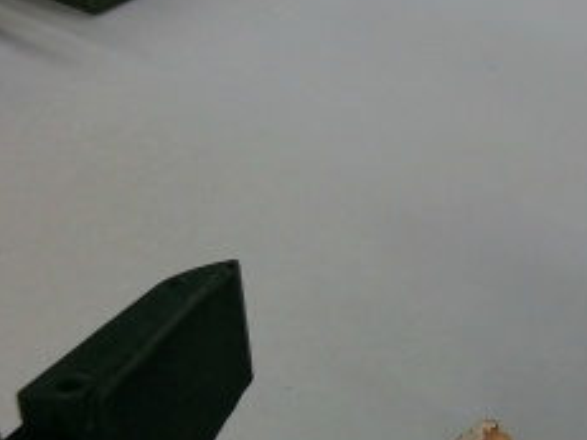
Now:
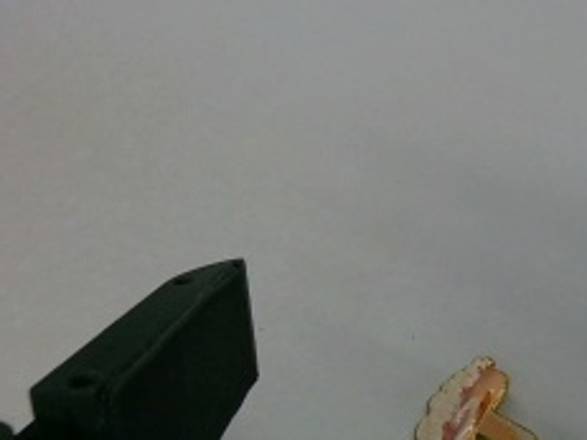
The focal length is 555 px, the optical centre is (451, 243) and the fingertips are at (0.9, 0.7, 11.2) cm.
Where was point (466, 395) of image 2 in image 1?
out of view
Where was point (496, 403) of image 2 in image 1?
out of view
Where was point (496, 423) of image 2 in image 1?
out of view
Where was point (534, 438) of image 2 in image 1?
out of view
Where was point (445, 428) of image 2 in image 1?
out of view
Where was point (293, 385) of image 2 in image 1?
out of view
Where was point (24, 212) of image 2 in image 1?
[82, 275]
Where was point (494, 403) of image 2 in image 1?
out of view
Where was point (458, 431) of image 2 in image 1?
out of view
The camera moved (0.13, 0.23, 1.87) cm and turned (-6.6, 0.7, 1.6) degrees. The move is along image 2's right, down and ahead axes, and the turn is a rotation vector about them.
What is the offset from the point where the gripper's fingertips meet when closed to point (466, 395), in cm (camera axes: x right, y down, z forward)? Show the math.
In image 1: out of view, so can't triangulate
Estimated depth ≈ 13.0 cm
Right of the camera = (x - centre x) · depth / focal length = (466 - 451) · 13.0 / 555 = 0.4 cm
Down from the camera = (y - centre y) · depth / focal length = (395 - 243) · 13.0 / 555 = 3.6 cm
Offset = (right, down, depth) - fingertips = (0.4, 3.6, 13.0) - (0.9, 0.7, 11.2) = (-0.5, 2.9, 1.8) cm
Would the fingertips close on that exact spot? no
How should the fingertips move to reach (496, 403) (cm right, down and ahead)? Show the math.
In image 1: out of view, so can't triangulate
Estimated depth ≈ 12.7 cm
Right of the camera = (x - centre x) · depth / focal length = (496 - 451) · 12.7 / 555 = 1.0 cm
Down from the camera = (y - centre y) · depth / focal length = (403 - 243) · 12.7 / 555 = 3.7 cm
Offset = (right, down, depth) - fingertips = (1.0, 3.7, 12.7) - (0.9, 0.7, 11.2) = (0.1, 3.0, 1.5) cm
Would the fingertips close on that exact spot? no
